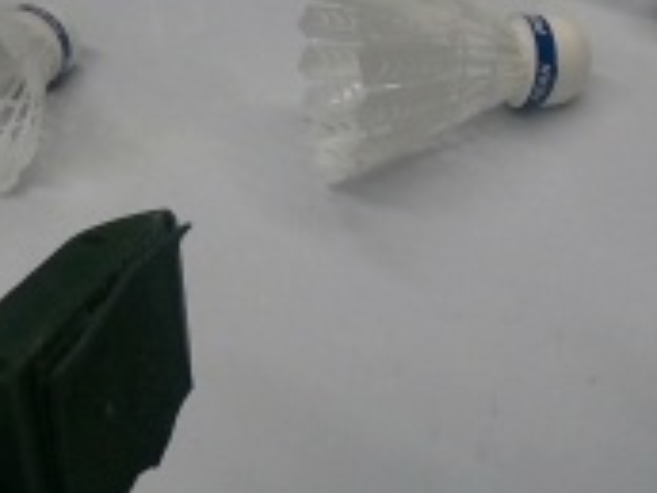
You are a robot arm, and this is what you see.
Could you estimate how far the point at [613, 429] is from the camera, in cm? about 15.7 cm
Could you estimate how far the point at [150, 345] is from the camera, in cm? about 8.7 cm
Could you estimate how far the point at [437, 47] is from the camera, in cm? about 20.7 cm
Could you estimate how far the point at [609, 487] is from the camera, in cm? about 14.9 cm
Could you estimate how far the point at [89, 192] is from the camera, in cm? about 24.4 cm
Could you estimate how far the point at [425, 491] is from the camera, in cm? about 15.6 cm
